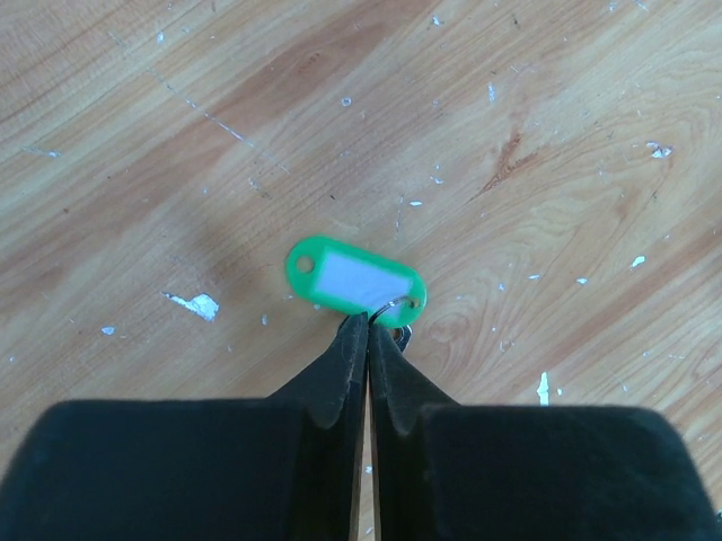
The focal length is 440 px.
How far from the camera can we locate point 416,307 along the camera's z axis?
0.511 feet

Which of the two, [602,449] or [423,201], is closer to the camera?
[602,449]

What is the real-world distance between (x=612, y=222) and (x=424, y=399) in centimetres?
12.9

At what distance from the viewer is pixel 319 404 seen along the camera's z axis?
0.08 m

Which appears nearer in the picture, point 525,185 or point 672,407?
point 525,185

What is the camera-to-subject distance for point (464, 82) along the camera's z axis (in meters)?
0.15

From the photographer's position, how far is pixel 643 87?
0.533 ft

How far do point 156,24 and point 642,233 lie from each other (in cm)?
18.5

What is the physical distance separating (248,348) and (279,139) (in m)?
0.07

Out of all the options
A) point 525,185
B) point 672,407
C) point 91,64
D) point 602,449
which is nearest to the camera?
point 602,449

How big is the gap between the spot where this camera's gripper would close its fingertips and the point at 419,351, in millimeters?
24

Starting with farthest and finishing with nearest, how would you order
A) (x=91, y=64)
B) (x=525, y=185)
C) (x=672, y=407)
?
1. (x=672, y=407)
2. (x=525, y=185)
3. (x=91, y=64)

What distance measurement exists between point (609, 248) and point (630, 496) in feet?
0.53

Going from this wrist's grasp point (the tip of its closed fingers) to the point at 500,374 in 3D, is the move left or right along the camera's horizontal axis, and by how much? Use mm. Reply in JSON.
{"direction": "right", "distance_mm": 52}

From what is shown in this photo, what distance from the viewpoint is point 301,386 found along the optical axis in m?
0.09

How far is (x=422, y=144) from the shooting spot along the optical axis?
14.8cm

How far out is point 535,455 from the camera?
0.03m

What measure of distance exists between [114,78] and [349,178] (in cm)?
7.4

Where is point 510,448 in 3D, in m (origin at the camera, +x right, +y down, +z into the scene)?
(0.010, 0.013, 0.032)

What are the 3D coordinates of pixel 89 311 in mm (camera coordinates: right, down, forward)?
(-86, 11, 135)

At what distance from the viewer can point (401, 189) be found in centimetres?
14.9

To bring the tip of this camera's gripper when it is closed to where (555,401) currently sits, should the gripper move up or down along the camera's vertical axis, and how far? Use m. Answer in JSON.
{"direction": "down", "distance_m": 0.033}

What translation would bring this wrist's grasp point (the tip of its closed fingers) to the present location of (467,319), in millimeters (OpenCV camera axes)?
(38, -2, 14)

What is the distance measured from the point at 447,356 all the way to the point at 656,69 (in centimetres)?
13.3

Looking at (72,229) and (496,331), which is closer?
(72,229)

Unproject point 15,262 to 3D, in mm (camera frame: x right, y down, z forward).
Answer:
(-104, -4, 128)

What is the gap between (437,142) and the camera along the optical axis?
0.15 meters
